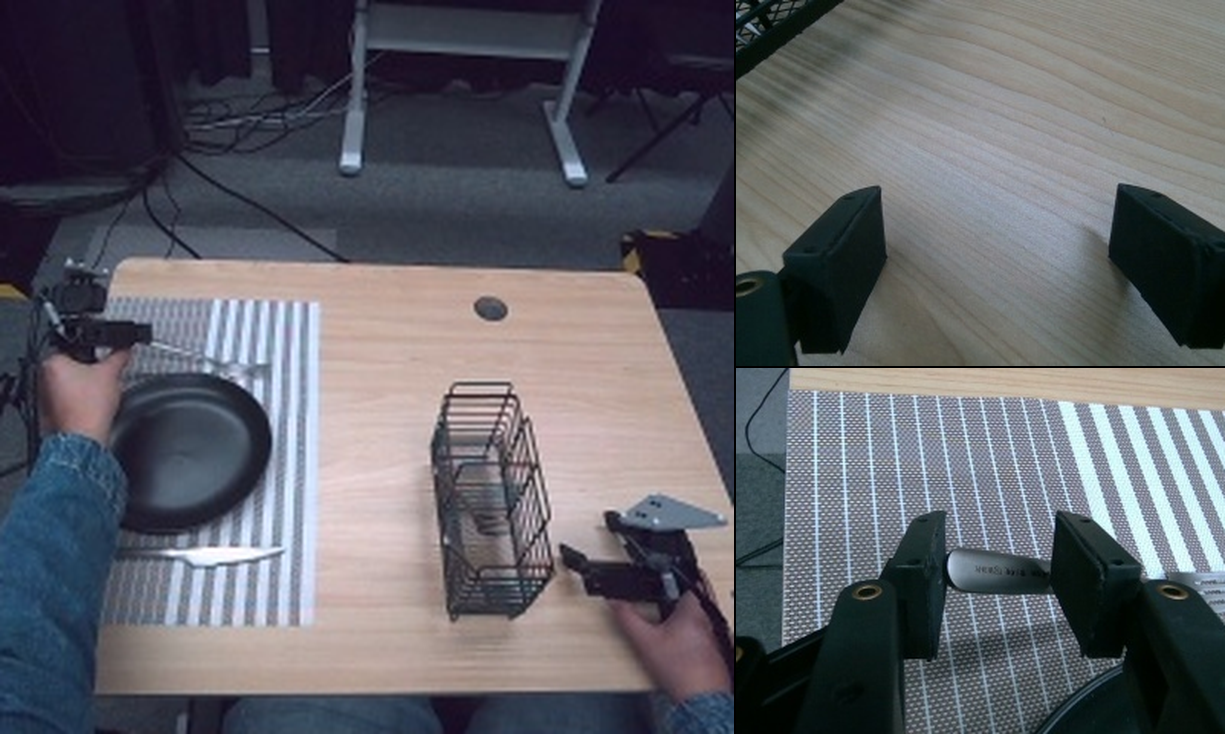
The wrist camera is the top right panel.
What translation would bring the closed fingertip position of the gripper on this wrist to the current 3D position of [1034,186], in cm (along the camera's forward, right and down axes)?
(2.3, 1.6, -0.5)

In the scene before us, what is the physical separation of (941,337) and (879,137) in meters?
0.087

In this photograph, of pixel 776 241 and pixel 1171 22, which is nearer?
pixel 776 241

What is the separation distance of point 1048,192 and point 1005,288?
0.042m

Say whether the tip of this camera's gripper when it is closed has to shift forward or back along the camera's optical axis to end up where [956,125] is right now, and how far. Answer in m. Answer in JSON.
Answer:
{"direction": "forward", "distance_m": 0.037}

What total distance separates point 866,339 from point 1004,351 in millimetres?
45

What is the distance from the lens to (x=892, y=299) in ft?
0.369

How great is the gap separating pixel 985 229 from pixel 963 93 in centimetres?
7.0

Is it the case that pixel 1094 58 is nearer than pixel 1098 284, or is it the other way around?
pixel 1098 284

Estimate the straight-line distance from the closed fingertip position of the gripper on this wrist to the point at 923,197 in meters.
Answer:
0.034

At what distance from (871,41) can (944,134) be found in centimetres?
7.6

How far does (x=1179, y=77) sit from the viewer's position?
0.546 feet

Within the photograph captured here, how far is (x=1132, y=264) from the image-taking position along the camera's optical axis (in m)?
0.087

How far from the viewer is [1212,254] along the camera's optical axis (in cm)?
6.4

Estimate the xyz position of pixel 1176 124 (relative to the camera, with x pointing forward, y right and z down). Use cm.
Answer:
(15.2, 8.9, -2.7)

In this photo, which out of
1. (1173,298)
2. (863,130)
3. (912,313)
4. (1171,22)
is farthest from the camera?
(1171,22)

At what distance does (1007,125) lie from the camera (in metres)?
0.150

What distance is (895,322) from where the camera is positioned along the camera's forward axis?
10.9 centimetres

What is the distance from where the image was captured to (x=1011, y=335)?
0.108 meters

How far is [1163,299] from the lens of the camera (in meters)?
0.076

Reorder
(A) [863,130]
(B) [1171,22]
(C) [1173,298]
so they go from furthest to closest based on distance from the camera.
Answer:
(B) [1171,22]
(A) [863,130]
(C) [1173,298]

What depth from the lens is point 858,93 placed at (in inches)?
6.24

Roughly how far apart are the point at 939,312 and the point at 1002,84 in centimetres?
10.8

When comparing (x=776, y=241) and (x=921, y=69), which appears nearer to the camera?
(x=776, y=241)

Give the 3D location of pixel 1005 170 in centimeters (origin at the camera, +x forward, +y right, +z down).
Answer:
(13.9, 1.0, -0.5)

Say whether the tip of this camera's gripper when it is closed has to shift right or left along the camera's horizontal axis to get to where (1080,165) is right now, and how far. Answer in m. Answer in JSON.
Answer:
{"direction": "right", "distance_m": 0.036}

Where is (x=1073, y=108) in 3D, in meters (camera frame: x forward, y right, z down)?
(0.156, 0.043, -0.035)
